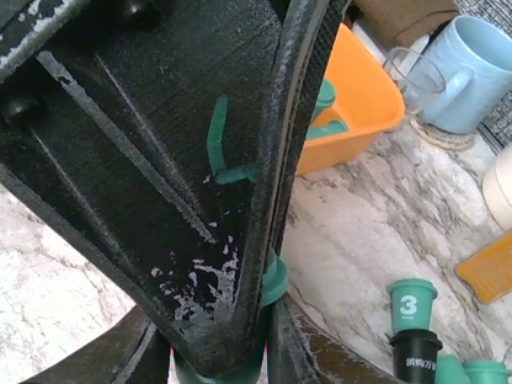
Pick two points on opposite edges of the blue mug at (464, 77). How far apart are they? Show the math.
True span ≈ 9.0 cm
Edge pixels: (429, 46), (494, 104)
Apparent span = sqrt((494 - 429)^2 + (104 - 46)^2) = 87 px
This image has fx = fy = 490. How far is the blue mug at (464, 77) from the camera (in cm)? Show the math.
Distance = focal length * true span / apparent span = 490 * 9.0 / 87 = 50.7 cm
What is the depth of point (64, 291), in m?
0.311
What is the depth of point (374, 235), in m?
0.429
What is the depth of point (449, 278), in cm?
43.2
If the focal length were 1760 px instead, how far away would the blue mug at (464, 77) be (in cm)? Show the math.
Distance = focal length * true span / apparent span = 1760 * 9.0 / 87 = 182.1 cm
